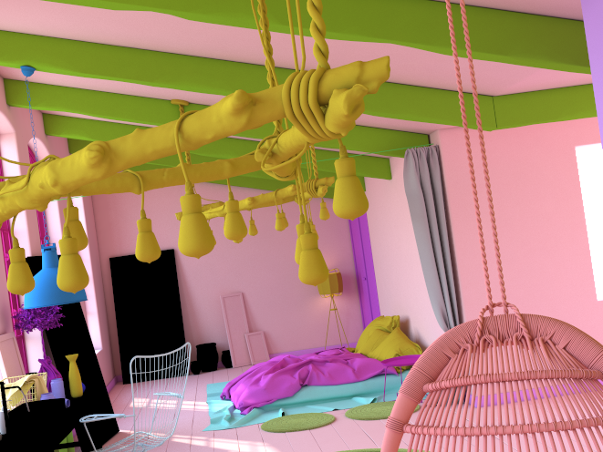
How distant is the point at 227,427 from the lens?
8941mm

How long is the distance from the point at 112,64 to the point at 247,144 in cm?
423

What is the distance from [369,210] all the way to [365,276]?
152cm

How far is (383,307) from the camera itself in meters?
12.6

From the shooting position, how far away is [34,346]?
8655 mm

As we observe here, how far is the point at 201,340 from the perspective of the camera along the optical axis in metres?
14.2

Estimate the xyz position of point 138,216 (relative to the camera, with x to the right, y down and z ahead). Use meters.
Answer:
(-2.90, -0.17, 14.19)

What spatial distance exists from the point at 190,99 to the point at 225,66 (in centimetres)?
189

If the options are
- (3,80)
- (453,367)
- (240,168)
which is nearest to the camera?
(453,367)

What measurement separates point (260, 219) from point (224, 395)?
4.40m

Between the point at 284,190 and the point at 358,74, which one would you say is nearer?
the point at 358,74

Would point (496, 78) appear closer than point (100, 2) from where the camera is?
No

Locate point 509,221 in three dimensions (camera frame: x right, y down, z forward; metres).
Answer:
(2.17, -0.04, 8.68)

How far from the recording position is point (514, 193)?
8697mm

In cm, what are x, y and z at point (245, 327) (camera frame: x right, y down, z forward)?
(-98, 179, 1419)

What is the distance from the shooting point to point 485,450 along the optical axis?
6.86ft

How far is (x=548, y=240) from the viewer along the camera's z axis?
8719mm

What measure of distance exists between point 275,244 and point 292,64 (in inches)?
314

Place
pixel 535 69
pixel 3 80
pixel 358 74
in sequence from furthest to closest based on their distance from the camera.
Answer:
1. pixel 3 80
2. pixel 535 69
3. pixel 358 74

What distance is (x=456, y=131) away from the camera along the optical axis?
341 inches

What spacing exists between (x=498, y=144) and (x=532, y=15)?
389 centimetres

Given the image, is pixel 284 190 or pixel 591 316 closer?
pixel 284 190

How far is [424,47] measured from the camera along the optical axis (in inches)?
192
